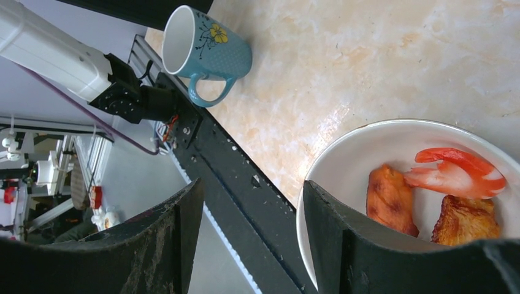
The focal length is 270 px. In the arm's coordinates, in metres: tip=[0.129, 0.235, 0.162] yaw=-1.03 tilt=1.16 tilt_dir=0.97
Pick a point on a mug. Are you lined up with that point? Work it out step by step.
Mug: at (206, 53)
Where the gripper would land, going straight down: (351, 183)
Gap right in the picture ≈ -0.145 m
Gap up in the picture ≈ 0.151 m
Picture right, in the arm's axes = (cos(yaw), sin(yaw)) = (cos(-1.03), sin(-1.03)) = (0.515, -0.857)
Picture up, in the arm's axes = (-sin(yaw), cos(yaw)) = (0.857, 0.515)
Move = gap right × picture right + gap up × picture up = -0.145 × (0.515, -0.857) + 0.151 × (0.857, 0.515) = (0.055, 0.202) m
New position = tip + move = (0.129, 0.235) + (0.055, 0.202) = (0.184, 0.437) m
Distance to move = √(0.055² + 0.202²) = 0.209 m
Lined up (within 0.02 m)? 0.209 ≥ 0.02, so no
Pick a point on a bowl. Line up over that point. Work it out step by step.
Bowl: at (385, 142)
Where the gripper would land, going straight down: (351, 183)
Gap right in the picture ≈ 0.037 m
Gap up in the picture ≈ 0.031 m
Picture right, in the arm's axes = (cos(yaw), sin(yaw)) = (cos(-1.03), sin(-1.03)) = (0.515, -0.857)
Picture up, in the arm's axes = (-sin(yaw), cos(yaw)) = (0.857, 0.515)
Move = gap right × picture right + gap up × picture up = 0.037 × (0.515, -0.857) + 0.031 × (0.857, 0.515) = (0.046, -0.016) m
New position = tip + move = (0.129, 0.235) + (0.046, -0.016) = (0.175, 0.219) m
Distance to move = √(0.046² + (-0.016)²) = 0.049 m
Already lined up (within 0.02 m)? 0.049 ≥ 0.02, so no
